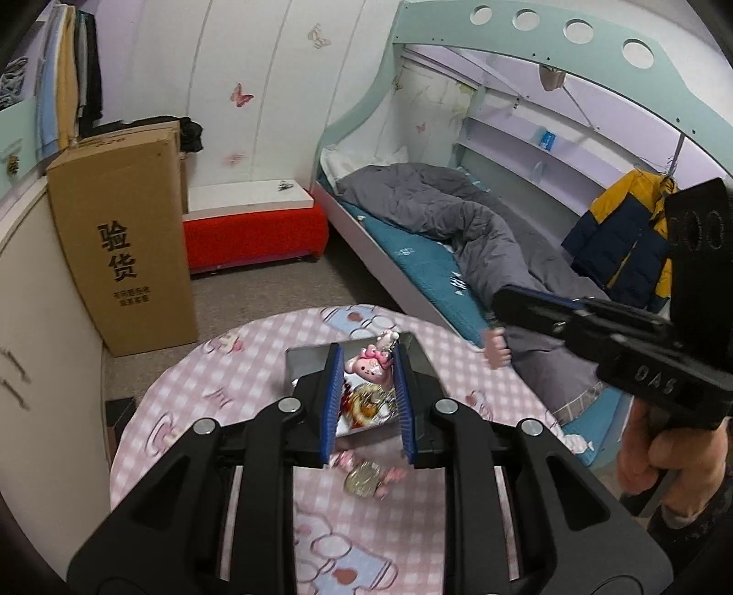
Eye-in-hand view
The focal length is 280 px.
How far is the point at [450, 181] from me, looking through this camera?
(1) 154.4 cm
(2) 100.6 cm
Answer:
1
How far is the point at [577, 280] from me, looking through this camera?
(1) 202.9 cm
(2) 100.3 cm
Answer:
2
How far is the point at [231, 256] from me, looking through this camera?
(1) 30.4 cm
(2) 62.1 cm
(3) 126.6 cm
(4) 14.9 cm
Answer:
3
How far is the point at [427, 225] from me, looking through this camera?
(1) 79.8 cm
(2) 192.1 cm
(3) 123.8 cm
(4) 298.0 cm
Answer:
3
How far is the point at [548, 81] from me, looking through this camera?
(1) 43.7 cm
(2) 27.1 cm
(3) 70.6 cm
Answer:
3
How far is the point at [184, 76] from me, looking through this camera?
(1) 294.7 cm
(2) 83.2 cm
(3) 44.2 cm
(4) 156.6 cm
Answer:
2
